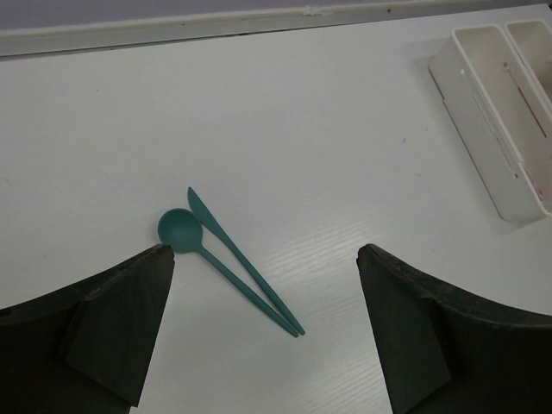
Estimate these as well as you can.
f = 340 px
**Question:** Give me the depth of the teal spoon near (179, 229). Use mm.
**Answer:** 326 mm

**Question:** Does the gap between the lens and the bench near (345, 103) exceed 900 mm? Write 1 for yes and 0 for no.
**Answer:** 0

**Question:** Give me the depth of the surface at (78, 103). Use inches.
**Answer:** 13.7 in

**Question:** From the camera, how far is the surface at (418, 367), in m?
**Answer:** 0.089 m

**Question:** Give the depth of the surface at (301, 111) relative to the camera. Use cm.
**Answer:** 41.5 cm

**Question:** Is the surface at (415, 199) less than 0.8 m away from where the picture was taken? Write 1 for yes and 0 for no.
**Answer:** 1

